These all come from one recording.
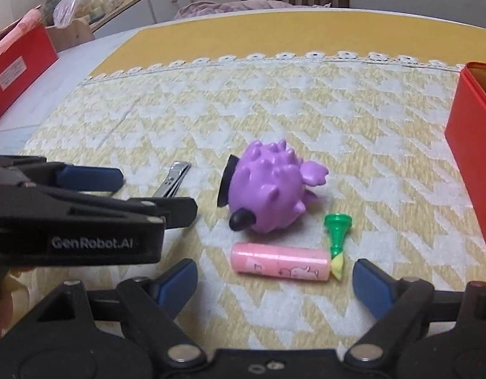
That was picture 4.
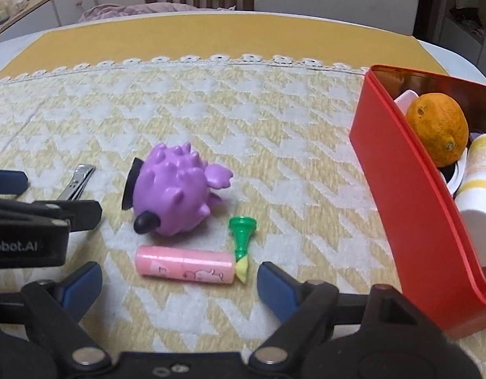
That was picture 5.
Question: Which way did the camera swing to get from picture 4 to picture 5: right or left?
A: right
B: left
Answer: A

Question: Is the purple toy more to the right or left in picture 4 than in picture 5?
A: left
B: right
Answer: B

